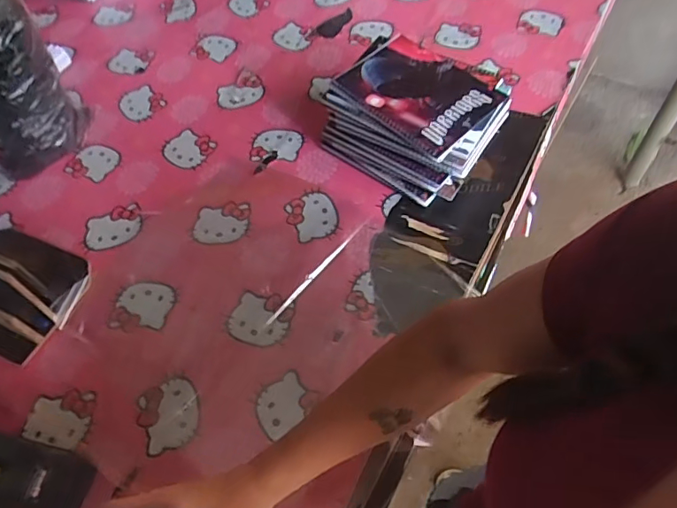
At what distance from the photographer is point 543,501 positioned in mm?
271

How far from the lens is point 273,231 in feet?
2.506

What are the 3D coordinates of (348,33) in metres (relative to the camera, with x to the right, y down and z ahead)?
(0.019, -0.435, 1.029)

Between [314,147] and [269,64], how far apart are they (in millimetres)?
238

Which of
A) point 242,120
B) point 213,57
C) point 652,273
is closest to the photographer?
point 652,273

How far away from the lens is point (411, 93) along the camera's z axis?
733mm

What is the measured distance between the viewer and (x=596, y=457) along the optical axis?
0.819 ft

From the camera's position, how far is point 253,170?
82.1cm

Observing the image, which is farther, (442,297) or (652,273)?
(442,297)

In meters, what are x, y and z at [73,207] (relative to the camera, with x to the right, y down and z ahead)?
(-0.405, -0.071, 0.807)

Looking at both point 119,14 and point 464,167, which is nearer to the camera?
point 464,167

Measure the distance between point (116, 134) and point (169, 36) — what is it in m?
0.276

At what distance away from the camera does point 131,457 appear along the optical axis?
0.591 m

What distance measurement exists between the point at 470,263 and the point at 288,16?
0.696 m

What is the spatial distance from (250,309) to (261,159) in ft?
0.875

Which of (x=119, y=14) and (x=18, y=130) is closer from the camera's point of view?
(x=18, y=130)

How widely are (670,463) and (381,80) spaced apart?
63.5 centimetres

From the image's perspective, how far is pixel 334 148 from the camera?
82.2cm

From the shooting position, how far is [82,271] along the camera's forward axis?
29.03 inches

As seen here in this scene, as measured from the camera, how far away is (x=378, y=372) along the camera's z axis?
0.468 m

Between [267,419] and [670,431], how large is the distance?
0.467 meters

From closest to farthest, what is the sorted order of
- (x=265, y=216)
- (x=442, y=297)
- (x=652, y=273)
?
(x=652, y=273), (x=442, y=297), (x=265, y=216)

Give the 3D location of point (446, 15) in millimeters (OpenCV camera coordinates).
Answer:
(222, -491, 1073)
